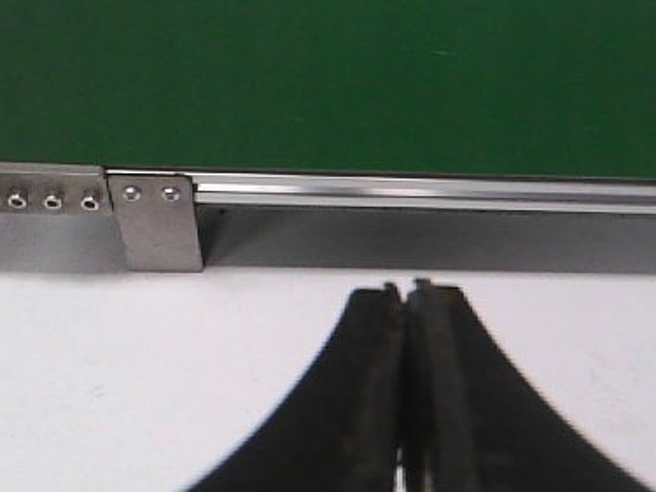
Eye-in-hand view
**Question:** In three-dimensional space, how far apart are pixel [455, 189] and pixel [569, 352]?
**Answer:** Approximately 96 millimetres.

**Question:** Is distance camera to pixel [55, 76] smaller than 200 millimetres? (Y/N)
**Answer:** N

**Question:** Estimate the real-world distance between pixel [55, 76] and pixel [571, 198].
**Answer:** approx 234 millimetres

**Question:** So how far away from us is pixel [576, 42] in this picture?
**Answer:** Looks like 411 millimetres.

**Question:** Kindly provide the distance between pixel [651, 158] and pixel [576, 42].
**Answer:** They're about 79 millimetres apart.

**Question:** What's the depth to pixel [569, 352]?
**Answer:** About 392 millimetres.

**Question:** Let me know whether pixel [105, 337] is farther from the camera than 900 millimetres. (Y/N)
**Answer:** N

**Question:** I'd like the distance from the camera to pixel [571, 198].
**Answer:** Estimated at 367 millimetres.

